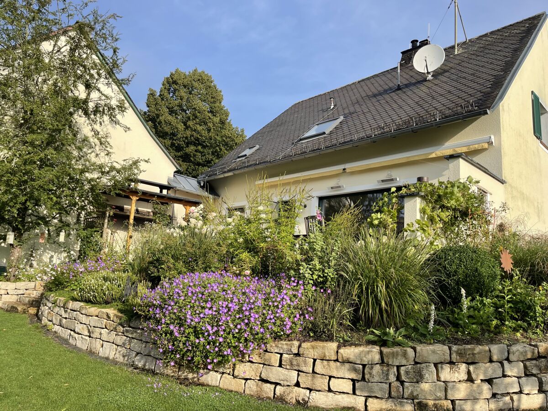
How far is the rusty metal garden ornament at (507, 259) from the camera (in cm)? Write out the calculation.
Edges: (505, 249), (508, 273)
Actual size: about 28.9 cm
Size in the image = sqrt((508 - 505)^2 + (273 - 249)^2) = 24 px
Focal length: about 370 px
Depth = focal length * actual size / size in the image = 370 * 28.9 / 24 = 445.5 cm
